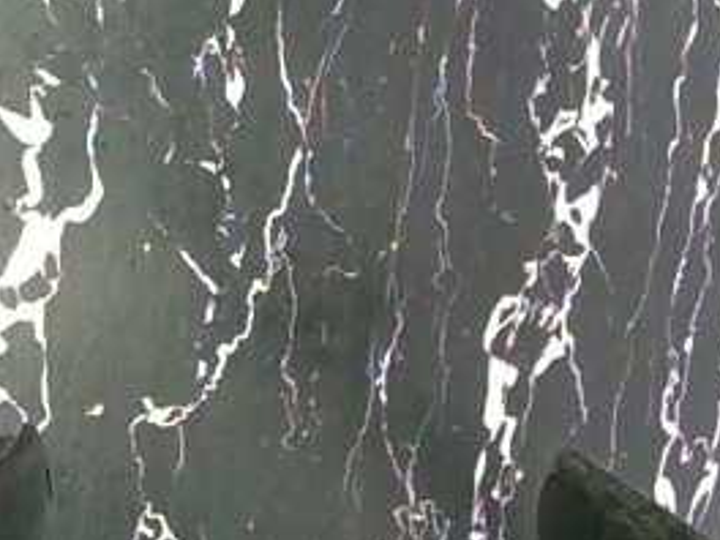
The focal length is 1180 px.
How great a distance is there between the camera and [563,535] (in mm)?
130

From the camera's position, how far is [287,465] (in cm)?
32.9

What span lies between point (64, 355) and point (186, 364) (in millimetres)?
38

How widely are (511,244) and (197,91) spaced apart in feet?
0.484

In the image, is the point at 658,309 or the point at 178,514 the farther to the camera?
the point at 658,309

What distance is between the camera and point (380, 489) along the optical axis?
1.195ft

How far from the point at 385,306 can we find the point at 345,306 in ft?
0.062

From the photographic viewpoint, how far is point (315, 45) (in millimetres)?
296

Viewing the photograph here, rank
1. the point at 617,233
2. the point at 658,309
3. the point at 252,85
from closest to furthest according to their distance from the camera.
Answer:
the point at 252,85
the point at 617,233
the point at 658,309

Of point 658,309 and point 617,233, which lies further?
point 658,309

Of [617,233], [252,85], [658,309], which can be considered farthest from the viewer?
[658,309]

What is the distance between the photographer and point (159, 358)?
28.2cm

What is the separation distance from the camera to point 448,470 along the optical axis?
39.1 centimetres

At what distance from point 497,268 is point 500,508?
0.095 meters

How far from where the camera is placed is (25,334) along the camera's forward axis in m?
0.251

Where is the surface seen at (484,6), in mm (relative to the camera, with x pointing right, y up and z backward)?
(35, 76, -345)

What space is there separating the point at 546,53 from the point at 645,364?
16.3 cm

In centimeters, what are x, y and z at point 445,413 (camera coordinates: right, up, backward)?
(2.7, -4.7, -38.2)

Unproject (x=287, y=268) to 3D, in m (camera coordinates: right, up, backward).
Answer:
(-0.019, 0.000, -0.309)

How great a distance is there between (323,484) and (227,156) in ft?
0.358

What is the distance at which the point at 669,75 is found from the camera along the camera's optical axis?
1.440 ft

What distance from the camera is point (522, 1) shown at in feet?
1.176
